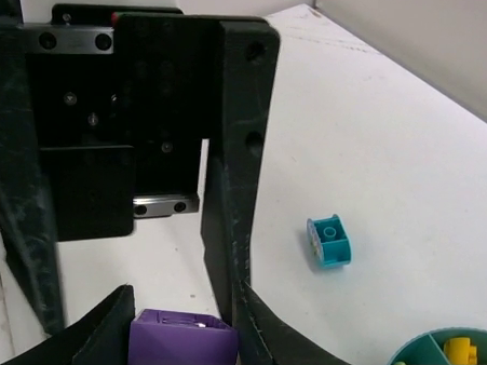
To switch this shot from landscape to portrait, suppose you rotate it a quarter turn to the right, clockwise. Would the teal lego at pixel (328, 243) then sit above or below the yellow lego at pixel (459, 351)?
[A] above
[B] below
Answer:
A
If the teal lego at pixel (328, 243) tows the yellow lego at pixel (459, 351) behind it, which way is the pair heading in the image, left or right?
[A] right
[B] left
Answer:
B
